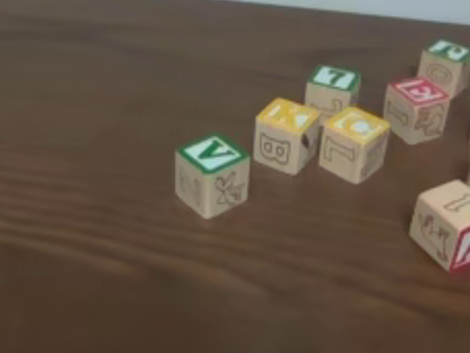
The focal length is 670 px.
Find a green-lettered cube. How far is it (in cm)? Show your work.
Location: (211, 166)
Opposite edges: (212, 137), (212, 217)
Apparent size = 217 - 137 = 80 px
Actual size ≈ 4.4 cm
Depth = focal length · actual size / apparent size = 670 · 4.4 / 80 = 36.9 cm
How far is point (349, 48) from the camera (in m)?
0.55
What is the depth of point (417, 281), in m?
0.33
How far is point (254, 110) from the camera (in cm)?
46.4
